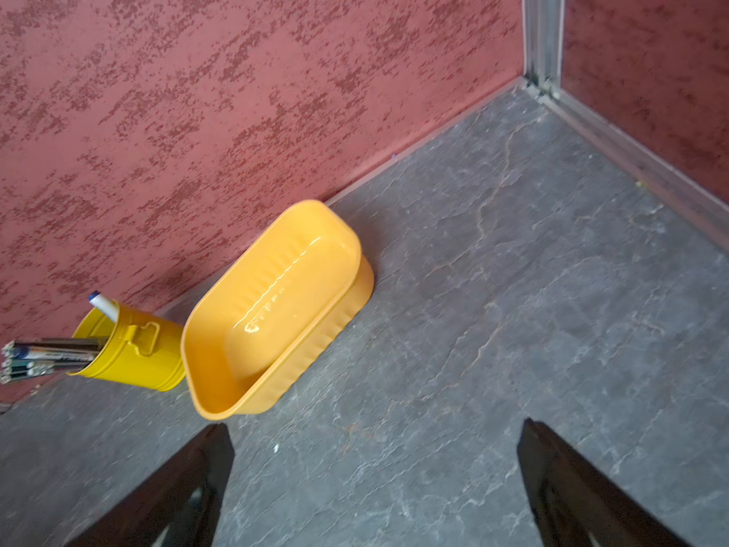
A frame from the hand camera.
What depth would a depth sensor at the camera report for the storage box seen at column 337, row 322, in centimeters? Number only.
34.6
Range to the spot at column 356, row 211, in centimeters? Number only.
45.3
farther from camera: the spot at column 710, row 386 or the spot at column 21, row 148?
spot at column 21, row 148
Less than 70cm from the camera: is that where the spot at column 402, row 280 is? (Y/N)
Y
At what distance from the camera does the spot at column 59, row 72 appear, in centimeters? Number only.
31.2
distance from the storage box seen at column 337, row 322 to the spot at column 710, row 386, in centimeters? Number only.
30.9
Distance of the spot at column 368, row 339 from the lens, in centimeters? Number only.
35.5
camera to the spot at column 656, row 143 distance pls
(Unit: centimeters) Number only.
33.0
